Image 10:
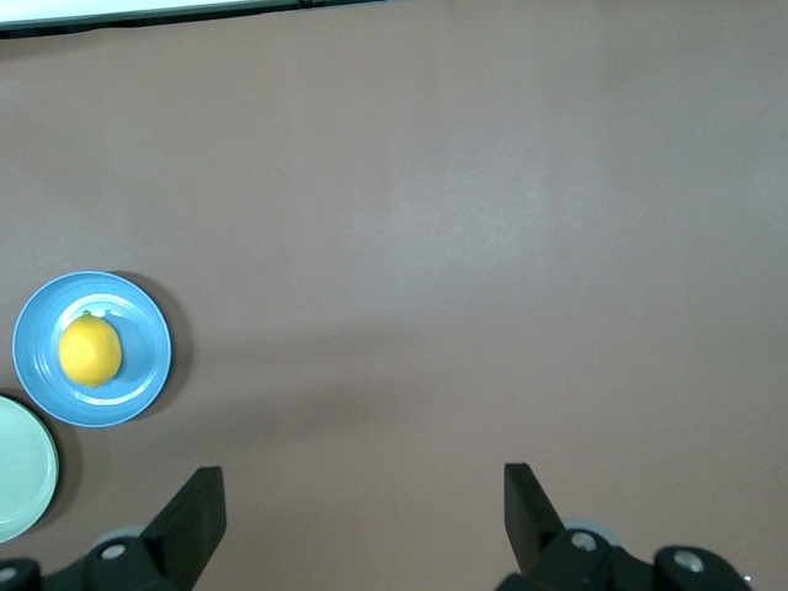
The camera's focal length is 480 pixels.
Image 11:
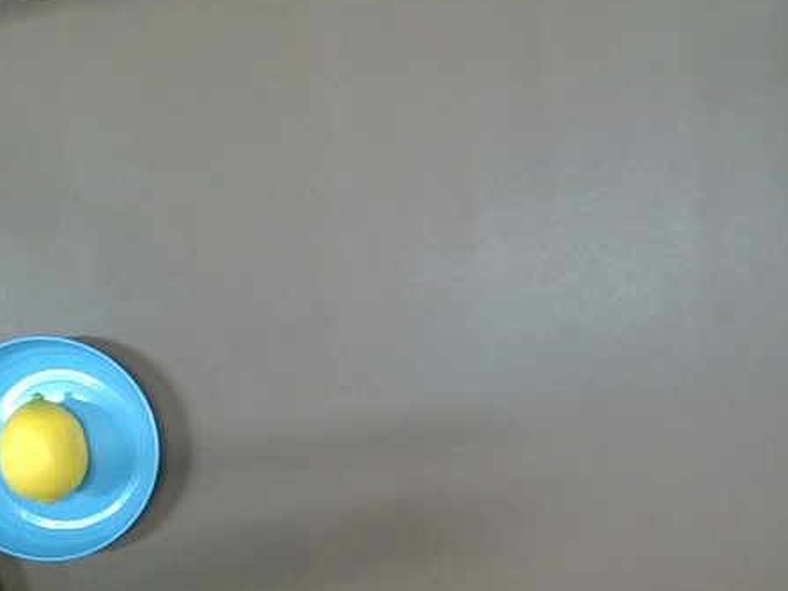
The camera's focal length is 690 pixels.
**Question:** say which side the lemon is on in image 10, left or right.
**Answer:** left

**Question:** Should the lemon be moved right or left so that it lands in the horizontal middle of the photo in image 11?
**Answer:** right

